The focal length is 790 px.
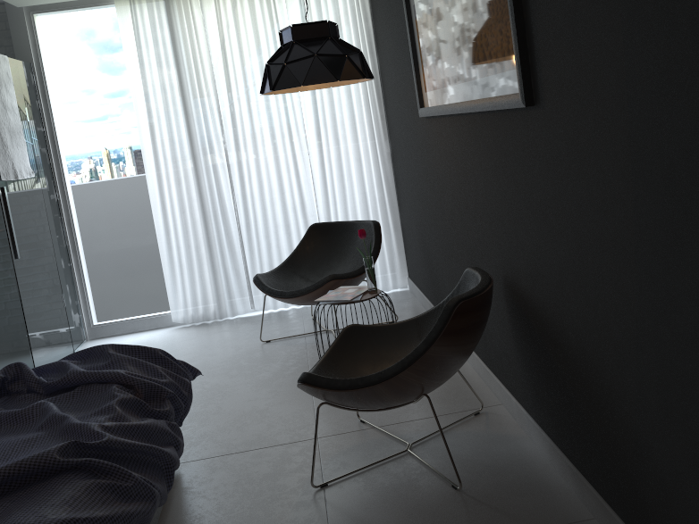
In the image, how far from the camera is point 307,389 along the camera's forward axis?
9.88 ft

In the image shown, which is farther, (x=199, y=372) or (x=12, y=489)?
(x=199, y=372)

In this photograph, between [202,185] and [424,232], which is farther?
[202,185]

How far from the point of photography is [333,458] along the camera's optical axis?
3333 millimetres

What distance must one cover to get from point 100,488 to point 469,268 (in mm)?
1732

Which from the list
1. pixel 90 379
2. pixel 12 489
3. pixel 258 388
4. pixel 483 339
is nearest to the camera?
pixel 12 489

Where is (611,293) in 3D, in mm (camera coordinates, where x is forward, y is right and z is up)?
(2120, 711, -85)

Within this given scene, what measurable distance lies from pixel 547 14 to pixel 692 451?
4.10 feet

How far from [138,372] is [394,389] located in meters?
0.94

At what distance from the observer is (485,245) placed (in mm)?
3470

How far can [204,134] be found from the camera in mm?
5923

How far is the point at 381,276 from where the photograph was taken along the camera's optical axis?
6217 mm

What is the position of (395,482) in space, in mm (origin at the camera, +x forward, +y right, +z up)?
(3030, 176, -834)

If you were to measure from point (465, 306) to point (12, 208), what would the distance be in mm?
3286

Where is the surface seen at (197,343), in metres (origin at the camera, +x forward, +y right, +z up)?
(5.55, -1.05, -0.56)

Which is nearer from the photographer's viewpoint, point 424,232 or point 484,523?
point 484,523

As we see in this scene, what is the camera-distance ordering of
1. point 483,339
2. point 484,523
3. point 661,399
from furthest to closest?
point 483,339, point 484,523, point 661,399

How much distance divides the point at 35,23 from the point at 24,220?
5.27ft

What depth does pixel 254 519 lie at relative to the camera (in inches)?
115

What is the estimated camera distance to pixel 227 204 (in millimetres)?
6023

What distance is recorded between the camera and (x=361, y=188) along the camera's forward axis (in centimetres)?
604

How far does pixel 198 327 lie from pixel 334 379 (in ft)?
10.7

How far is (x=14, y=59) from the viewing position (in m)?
5.39
